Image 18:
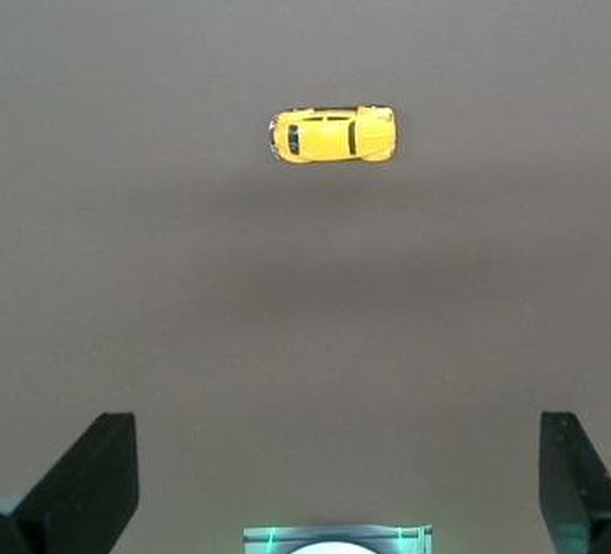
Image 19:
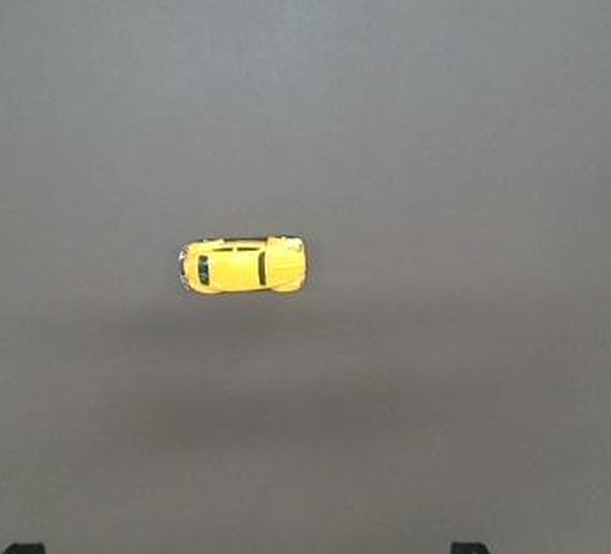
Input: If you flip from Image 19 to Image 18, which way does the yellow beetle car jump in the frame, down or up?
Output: up
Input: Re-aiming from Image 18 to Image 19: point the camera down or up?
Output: up
